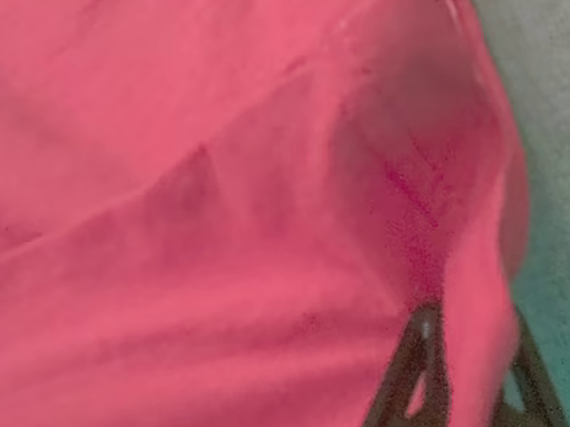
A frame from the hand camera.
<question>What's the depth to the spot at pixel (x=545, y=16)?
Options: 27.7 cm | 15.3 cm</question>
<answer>15.3 cm</answer>
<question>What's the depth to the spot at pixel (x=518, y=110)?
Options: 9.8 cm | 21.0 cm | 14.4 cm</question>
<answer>14.4 cm</answer>
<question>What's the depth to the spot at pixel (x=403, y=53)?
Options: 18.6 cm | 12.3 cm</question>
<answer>12.3 cm</answer>
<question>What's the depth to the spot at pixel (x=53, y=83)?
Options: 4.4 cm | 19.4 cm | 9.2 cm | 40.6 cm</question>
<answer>19.4 cm</answer>
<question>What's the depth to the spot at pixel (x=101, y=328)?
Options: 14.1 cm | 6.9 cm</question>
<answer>14.1 cm</answer>
